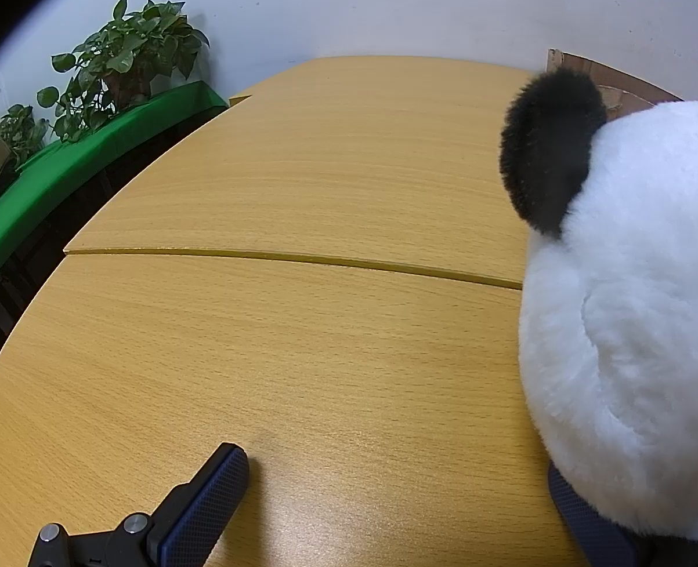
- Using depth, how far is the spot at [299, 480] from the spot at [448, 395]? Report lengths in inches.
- roughly 2.4 inches
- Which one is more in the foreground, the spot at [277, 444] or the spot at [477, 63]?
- The spot at [277, 444], I think.
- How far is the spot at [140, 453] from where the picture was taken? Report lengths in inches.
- 4.5 inches.
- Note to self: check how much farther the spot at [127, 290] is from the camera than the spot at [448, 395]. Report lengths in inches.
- It's 2.3 inches deeper.
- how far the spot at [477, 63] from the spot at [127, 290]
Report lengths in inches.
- Somewhere around 24.4 inches.
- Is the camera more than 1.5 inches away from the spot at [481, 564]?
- yes
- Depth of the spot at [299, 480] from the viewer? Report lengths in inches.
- I'd estimate 4.1 inches.
